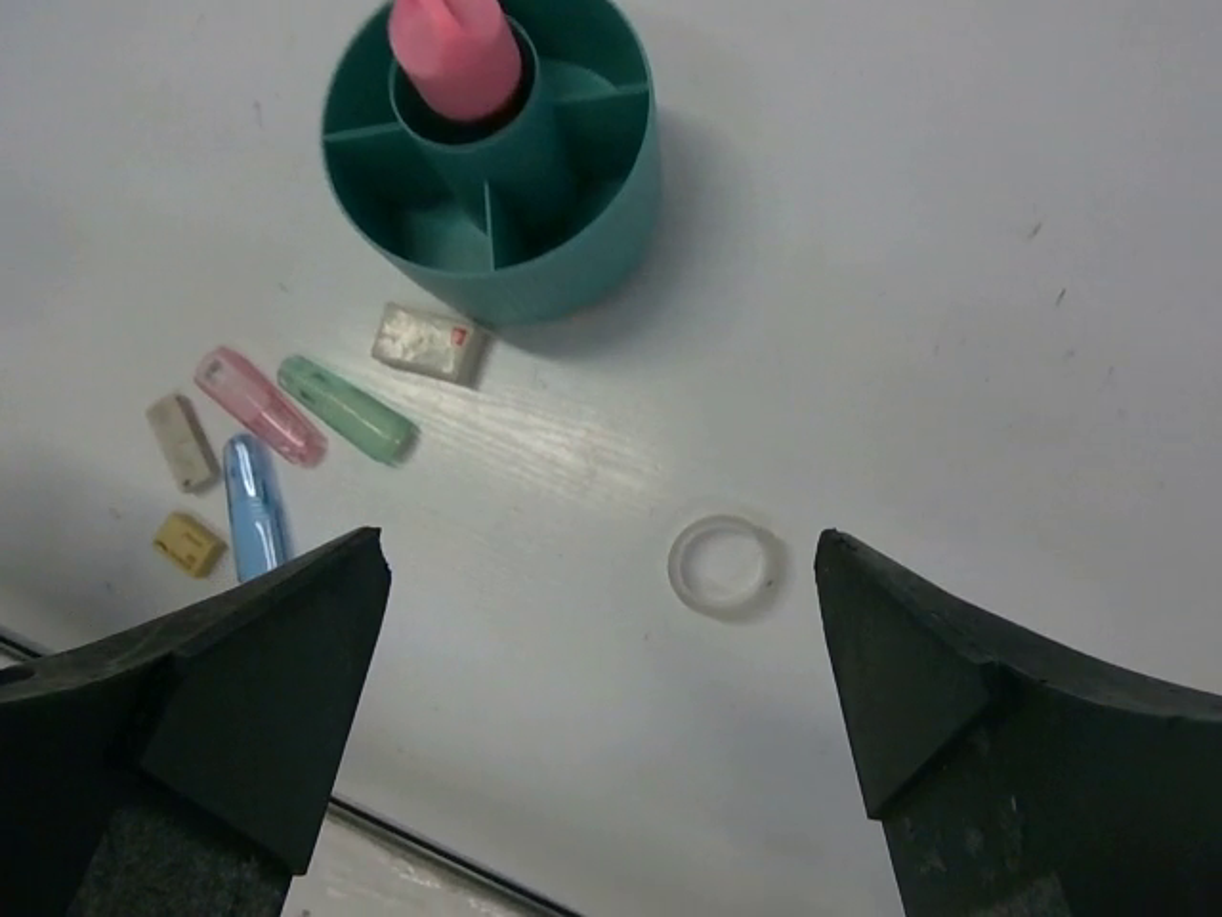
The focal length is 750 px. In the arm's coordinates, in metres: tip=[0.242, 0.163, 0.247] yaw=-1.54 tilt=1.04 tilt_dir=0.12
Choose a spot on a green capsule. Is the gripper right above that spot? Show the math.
Green capsule: at (379, 430)
Going straight down, the gripper lands at: (688, 563)
Gap right in the image ≈ -0.161 m
Gap up in the image ≈ 0.068 m
Image right, in the arm's axes = (cos(yaw), sin(yaw)) = (cos(-1.54), sin(-1.54)) = (0.031, -1.000)
Image up, in the arm's axes = (-sin(yaw), cos(yaw)) = (1.000, 0.031)
Move = gap right × image right + gap up × image up = -0.161 × (0.031, -1.000) + 0.068 × (1.000, 0.031) = (0.063, 0.163) m
New position = tip + move = (0.242, 0.163) + (0.063, 0.163) = (0.305, 0.326) m
Distance to move = √(0.063² + 0.163²) = 0.175 m
Lined up (within 0.02 m)? 0.175 ≥ 0.02, so no
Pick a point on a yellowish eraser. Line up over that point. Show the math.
Yellowish eraser: at (184, 539)
Going straight down, the gripper lands at: (688, 563)
Gap right in the image ≈ -0.271 m
Gap up in the image ≈ 0.010 m
Image right, in the arm's axes = (cos(yaw), sin(yaw)) = (cos(-1.54), sin(-1.54)) = (0.031, -1.000)
Image up, in the arm's axes = (-sin(yaw), cos(yaw)) = (1.000, 0.031)
Move = gap right × image right + gap up × image up = -0.271 × (0.031, -1.000) + 0.010 × (1.000, 0.031) = (0.002, 0.271) m
New position = tip + move = (0.242, 0.163) + (0.002, 0.271) = (0.244, 0.434) m
Distance to move = √(0.002² + 0.271²) = 0.271 m
Lined up already (within 0.02 m)? 0.271 ≥ 0.02, so no
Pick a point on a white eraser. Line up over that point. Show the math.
White eraser: at (434, 344)
Going straight down, the gripper lands at: (688, 563)
Gap right in the image ≈ -0.131 m
Gap up in the image ≈ 0.112 m
Image right, in the arm's axes = (cos(yaw), sin(yaw)) = (cos(-1.54), sin(-1.54)) = (0.031, -1.000)
Image up, in the arm's axes = (-sin(yaw), cos(yaw)) = (1.000, 0.031)
Move = gap right × image right + gap up × image up = -0.131 × (0.031, -1.000) + 0.112 × (1.000, 0.031) = (0.108, 0.134) m
New position = tip + move = (0.242, 0.163) + (0.108, 0.134) = (0.350, 0.297) m
Distance to move = √(0.108² + 0.134²) = 0.172 m
Lined up already (within 0.02 m)? 0.172 ≥ 0.02, so no
